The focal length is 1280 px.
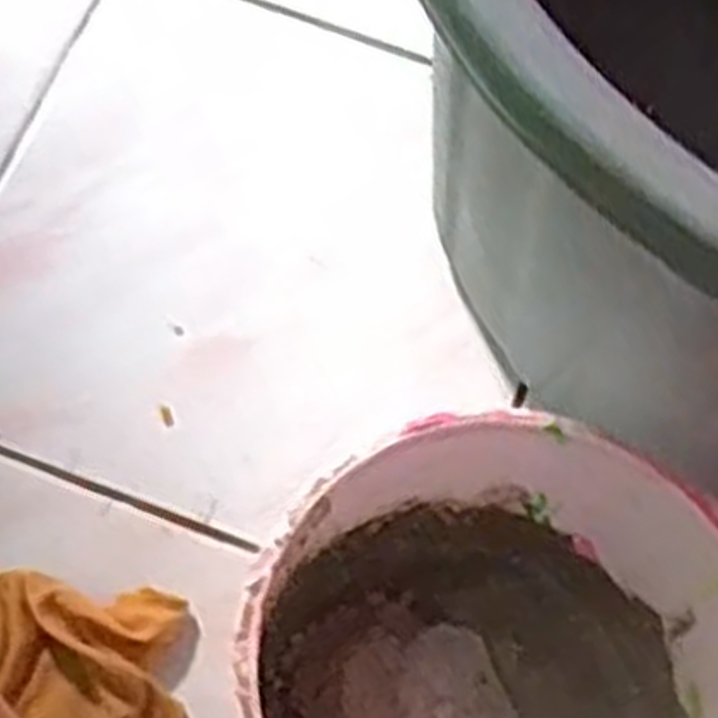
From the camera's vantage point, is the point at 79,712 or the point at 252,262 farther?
the point at 252,262

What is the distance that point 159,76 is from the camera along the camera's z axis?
0.703m

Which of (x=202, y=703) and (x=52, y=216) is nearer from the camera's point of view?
(x=202, y=703)

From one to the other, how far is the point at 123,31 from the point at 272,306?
19.2 centimetres

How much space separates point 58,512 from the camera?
0.617m

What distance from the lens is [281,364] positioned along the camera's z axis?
0.649m

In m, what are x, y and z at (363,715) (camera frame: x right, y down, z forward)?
(0.002, 0.150, 0.535)

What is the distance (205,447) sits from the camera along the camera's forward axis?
2.111ft

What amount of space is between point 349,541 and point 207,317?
16.5cm

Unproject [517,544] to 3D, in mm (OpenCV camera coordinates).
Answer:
(74, 87, 600)

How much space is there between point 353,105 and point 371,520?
0.269 meters

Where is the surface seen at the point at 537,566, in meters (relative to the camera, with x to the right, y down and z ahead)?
(0.084, 0.098, 0.602)

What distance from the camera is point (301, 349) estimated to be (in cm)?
65.3

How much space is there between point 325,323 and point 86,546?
16.5cm

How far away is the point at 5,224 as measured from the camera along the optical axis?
0.675m

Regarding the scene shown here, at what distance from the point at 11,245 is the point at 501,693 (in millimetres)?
339

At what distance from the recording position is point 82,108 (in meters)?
0.701

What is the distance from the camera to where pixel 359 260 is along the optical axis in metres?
0.679

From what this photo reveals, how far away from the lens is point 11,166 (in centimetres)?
68.7

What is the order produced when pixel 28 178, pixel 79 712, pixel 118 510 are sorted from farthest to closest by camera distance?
pixel 28 178
pixel 118 510
pixel 79 712

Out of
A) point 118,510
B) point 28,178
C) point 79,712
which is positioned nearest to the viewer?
point 79,712

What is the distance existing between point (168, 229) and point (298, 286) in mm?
74

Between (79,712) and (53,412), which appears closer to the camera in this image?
(79,712)
